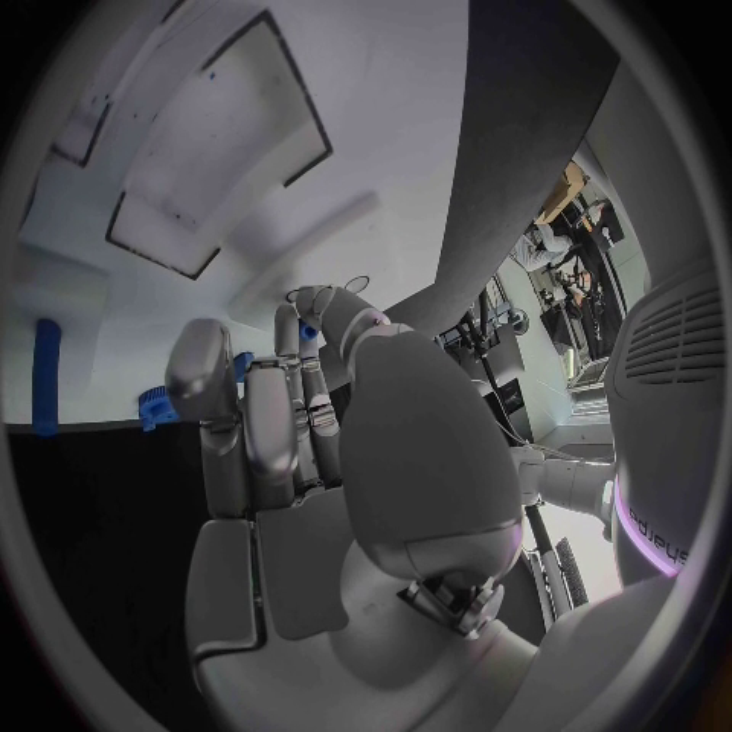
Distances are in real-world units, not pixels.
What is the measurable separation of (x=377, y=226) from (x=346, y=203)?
0.03m

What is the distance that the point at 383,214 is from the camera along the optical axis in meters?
0.10

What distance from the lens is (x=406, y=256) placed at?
16.1 cm

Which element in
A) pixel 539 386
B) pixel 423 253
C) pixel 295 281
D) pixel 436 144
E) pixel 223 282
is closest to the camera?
pixel 436 144

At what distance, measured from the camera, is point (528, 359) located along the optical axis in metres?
2.39

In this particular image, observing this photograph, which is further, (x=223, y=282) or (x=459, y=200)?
(x=459, y=200)

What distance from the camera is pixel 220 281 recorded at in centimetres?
9.5

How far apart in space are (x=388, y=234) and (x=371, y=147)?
0.06 metres

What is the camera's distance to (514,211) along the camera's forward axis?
0.511 feet

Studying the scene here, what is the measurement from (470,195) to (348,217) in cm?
10.1

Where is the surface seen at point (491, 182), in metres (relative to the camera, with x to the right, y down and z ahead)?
(0.099, -0.113, 0.114)

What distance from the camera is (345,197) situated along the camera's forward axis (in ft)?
0.29

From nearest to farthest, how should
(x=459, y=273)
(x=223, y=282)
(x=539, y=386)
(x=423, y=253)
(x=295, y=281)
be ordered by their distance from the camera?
(x=223, y=282) < (x=295, y=281) < (x=423, y=253) < (x=459, y=273) < (x=539, y=386)

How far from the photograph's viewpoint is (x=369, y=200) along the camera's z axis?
0.10 metres

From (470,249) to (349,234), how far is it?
0.567 feet

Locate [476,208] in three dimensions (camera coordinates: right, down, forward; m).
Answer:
(0.097, -0.108, 0.139)

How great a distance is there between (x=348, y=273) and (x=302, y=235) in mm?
47

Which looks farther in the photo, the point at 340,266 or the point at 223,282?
the point at 340,266

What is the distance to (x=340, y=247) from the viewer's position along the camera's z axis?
113 mm

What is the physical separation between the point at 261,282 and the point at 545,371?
346.5 cm

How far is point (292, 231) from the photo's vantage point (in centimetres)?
9.2

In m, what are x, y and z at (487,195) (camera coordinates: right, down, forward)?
(0.103, -0.112, 0.127)

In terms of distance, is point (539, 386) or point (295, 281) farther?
point (539, 386)
